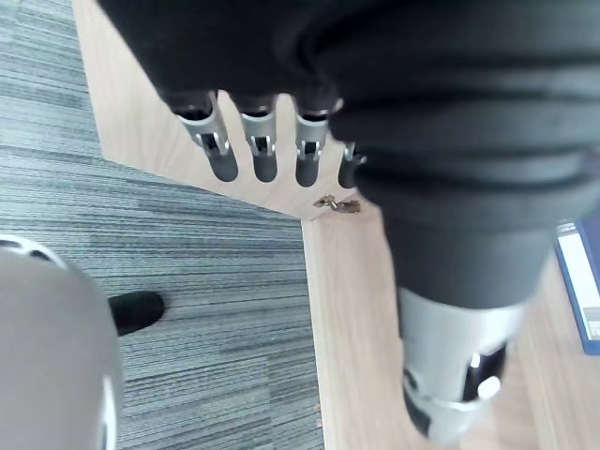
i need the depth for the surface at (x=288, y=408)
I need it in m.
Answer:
Approx. 0.594 m.
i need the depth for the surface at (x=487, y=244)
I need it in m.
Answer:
Approx. 0.040 m.
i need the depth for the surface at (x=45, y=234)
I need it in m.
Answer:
Approx. 0.472 m.
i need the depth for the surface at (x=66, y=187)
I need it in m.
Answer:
Approx. 0.502 m.
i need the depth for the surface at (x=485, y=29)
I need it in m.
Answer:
Approx. 0.032 m.
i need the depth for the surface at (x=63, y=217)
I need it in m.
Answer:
Approx. 0.490 m.
